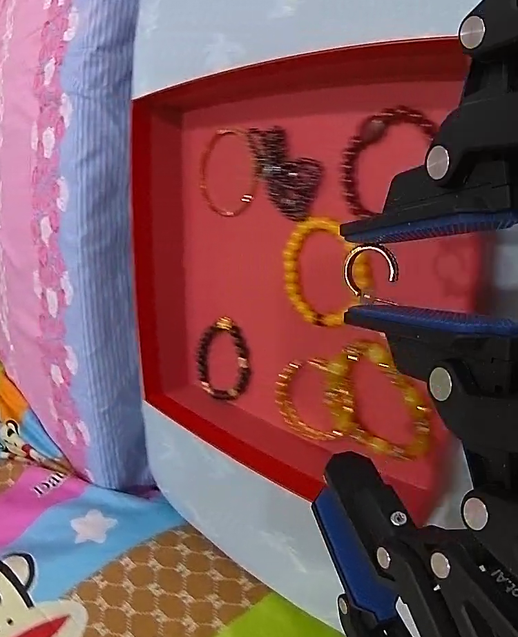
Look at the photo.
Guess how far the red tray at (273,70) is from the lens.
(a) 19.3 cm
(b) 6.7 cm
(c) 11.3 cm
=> (a) 19.3 cm
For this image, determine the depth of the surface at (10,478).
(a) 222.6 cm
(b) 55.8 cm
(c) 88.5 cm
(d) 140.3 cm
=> (b) 55.8 cm
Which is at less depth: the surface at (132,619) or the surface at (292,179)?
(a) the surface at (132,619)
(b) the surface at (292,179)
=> (b) the surface at (292,179)
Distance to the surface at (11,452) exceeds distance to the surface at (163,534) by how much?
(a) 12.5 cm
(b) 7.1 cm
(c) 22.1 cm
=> (c) 22.1 cm
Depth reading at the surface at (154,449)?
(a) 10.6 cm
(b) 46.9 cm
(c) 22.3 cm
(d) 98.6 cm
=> (b) 46.9 cm
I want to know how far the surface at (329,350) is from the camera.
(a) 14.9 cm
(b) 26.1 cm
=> (b) 26.1 cm
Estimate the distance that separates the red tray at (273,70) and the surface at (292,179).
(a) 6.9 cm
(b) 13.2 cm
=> (a) 6.9 cm
